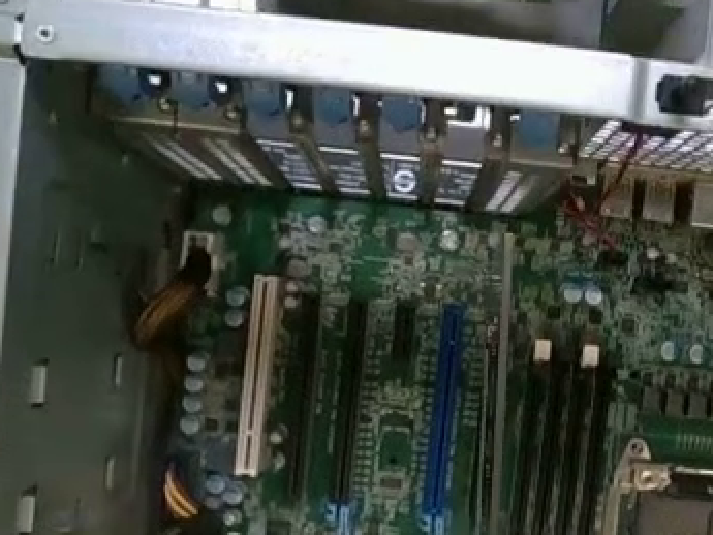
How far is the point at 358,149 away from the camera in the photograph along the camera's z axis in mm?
267

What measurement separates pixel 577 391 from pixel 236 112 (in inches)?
7.50

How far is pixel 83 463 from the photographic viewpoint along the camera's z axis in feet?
0.919

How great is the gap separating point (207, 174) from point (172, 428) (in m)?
0.111

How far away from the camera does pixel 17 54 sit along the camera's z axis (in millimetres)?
222

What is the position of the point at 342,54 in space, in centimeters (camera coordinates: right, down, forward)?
(-0.3, -5.3, 21.3)

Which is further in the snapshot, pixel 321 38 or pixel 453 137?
pixel 453 137

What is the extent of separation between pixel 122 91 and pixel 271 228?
123mm

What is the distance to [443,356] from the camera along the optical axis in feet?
1.144

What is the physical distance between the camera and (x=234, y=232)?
36.5 centimetres

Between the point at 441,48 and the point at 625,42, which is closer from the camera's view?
the point at 441,48

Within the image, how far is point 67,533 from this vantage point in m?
0.270

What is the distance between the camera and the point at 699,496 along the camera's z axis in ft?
1.123

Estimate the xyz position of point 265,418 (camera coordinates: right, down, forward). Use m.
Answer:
(-0.039, 0.065, 0.350)

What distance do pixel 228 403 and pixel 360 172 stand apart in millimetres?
123

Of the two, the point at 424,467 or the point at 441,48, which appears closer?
the point at 441,48

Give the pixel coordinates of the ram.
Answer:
(499,410)

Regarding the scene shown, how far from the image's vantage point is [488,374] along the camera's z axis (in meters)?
0.349
